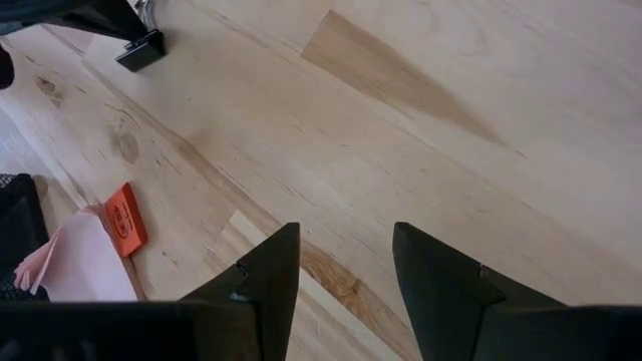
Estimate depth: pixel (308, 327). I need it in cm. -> Around 17.3 centimetres.
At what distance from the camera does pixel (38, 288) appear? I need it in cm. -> Around 24.4 centimetres.
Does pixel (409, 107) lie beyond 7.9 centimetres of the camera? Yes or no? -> Yes.
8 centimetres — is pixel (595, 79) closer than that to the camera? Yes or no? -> No.
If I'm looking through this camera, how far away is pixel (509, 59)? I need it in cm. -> Around 14.9 centimetres.
